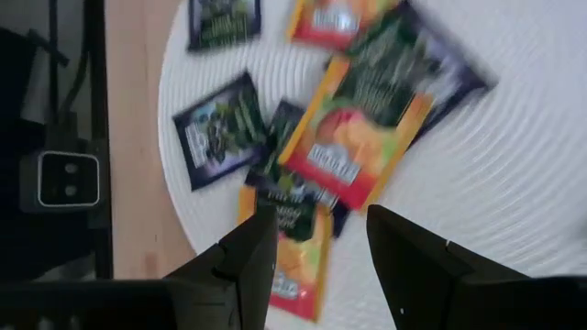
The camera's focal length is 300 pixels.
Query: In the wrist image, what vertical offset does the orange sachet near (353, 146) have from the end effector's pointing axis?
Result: 4mm up
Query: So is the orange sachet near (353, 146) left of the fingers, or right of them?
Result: Right
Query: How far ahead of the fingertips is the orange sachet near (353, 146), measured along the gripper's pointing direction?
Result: Roughly 75mm
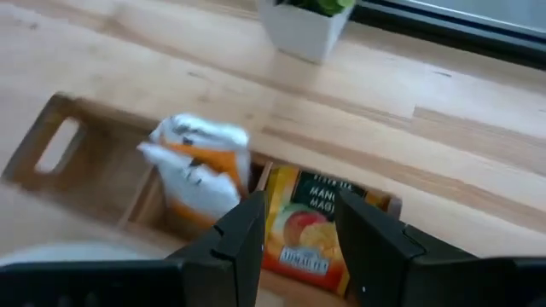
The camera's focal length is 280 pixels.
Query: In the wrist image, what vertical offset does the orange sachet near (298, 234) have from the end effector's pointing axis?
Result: 52mm down
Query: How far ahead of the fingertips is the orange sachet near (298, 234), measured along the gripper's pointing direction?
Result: Roughly 48mm
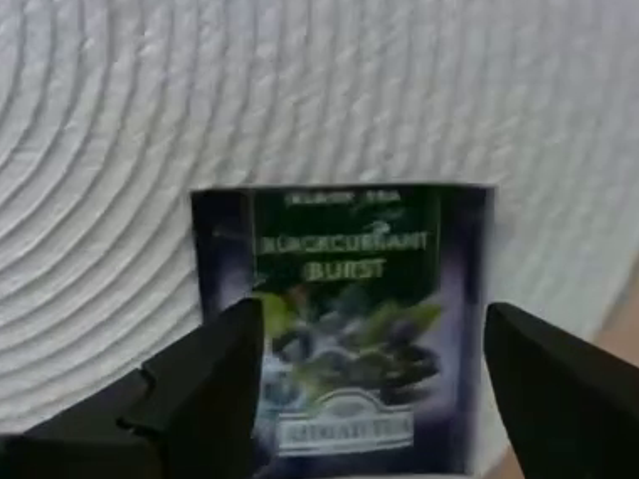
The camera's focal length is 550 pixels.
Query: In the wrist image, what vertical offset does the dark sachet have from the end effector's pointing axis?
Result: 9mm down
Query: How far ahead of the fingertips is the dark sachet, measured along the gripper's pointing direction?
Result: Roughly 16mm
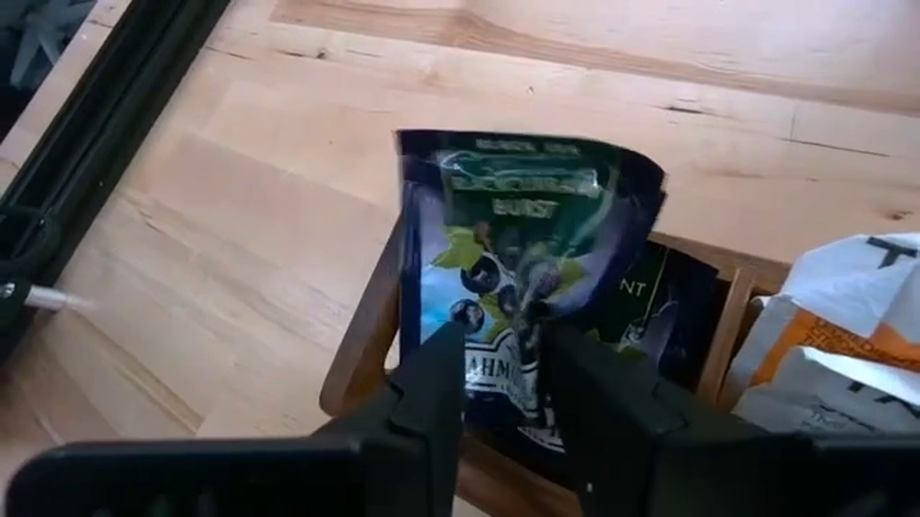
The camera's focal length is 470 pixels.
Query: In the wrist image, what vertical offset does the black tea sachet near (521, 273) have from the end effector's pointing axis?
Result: 17mm up
